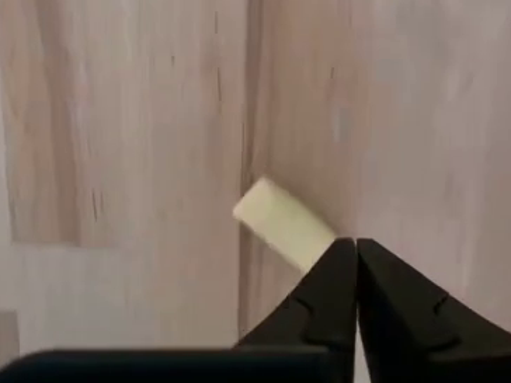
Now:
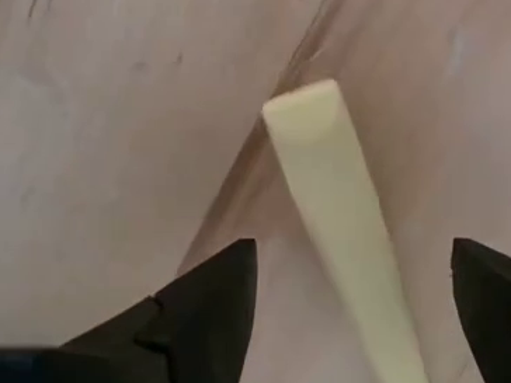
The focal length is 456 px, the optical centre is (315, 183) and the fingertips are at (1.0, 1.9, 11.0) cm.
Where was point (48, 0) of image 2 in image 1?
[101, 202]
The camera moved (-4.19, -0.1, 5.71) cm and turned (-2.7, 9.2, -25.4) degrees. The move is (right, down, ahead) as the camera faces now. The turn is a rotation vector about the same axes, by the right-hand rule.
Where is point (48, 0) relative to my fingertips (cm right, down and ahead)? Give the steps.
In image 1: (101, 202)
Lens distortion: small
Without the rotation = (101, 202) rotated by (2.7, -9.2, 25.4) degrees = (24, 62)
Disparity in y = 62 - 0 = 62 px
Pixels from centre = 62 - 183 = -121 px
Depth = (focal length * move down - pixels from centre * move ahead) / disparity = (456 * (-0.1) - (-121) * 5.71) / 62 = (-45.6 - (-690.91)) / 62 = 645.31 / 62 = 10.4 cm
Right of the camera = (x - centre x) * depth / focal length = (48 - 315) * 10.4 / 456 = -6.1 cm
Down from the camera = (y - centre y) * depth / focal length = (0 - 183) * 10.4 / 456 = -4.2 cm
From the fingertips = (right, down, depth) - fingertips = (-6.1, -4.2, 10.4) - (1.0, 1.9, 11.0) = (-7.1, -6.1, -0.6) cm
Between the fingers? no
